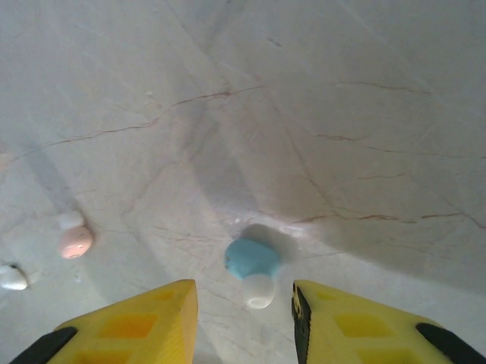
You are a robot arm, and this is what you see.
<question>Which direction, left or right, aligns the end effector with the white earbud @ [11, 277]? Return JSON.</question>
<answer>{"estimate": "left"}</answer>
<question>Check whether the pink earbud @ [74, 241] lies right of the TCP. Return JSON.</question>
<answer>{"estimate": false}</answer>
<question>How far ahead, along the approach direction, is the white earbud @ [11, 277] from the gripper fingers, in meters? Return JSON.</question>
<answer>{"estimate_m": 0.095}</answer>
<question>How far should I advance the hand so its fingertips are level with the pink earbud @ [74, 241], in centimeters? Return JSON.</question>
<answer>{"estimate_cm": 6.0}</answer>
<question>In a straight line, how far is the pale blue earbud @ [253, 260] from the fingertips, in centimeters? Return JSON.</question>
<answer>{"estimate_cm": 2.4}</answer>
